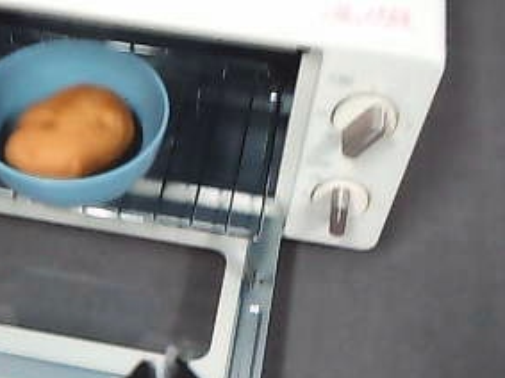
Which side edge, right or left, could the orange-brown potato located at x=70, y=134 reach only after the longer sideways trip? Right.
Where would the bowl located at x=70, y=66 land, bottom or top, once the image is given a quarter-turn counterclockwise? Bottom.
